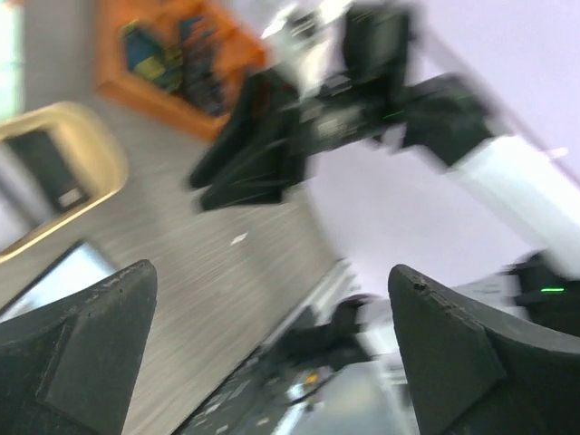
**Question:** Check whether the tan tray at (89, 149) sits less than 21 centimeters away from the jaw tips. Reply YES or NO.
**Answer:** NO.

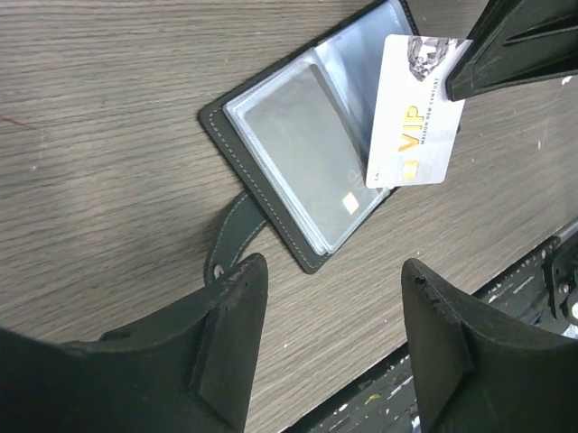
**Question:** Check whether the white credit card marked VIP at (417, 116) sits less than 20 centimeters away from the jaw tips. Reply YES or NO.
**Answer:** YES.

